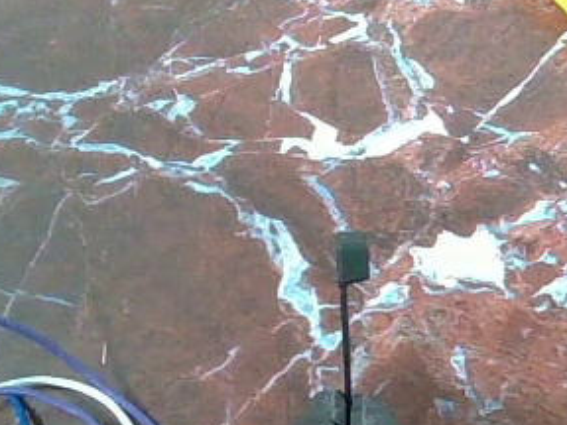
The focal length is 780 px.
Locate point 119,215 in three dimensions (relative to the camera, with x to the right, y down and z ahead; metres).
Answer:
(-0.043, 0.001, 0.211)

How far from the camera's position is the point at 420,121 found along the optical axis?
191 mm

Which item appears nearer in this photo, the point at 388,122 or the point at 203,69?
the point at 388,122

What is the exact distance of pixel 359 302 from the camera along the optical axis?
0.559ft

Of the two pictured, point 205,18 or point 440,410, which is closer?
point 440,410

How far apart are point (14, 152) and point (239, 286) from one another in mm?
94

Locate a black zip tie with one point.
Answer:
[351, 258]

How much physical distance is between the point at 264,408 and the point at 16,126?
0.424ft

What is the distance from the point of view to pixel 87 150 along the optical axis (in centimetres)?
22.9

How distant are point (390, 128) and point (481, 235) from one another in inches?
1.55

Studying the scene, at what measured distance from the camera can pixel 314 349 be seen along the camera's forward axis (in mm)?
168

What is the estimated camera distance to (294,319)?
17.4 centimetres

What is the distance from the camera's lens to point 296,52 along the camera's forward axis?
219 mm

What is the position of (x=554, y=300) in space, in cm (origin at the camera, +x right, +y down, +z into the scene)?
(5.6, 1.8, 15.4)

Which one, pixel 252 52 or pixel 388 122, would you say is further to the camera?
pixel 252 52

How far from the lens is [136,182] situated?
0.215 m

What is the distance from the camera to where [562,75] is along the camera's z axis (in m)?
0.183

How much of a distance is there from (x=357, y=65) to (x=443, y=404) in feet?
0.316
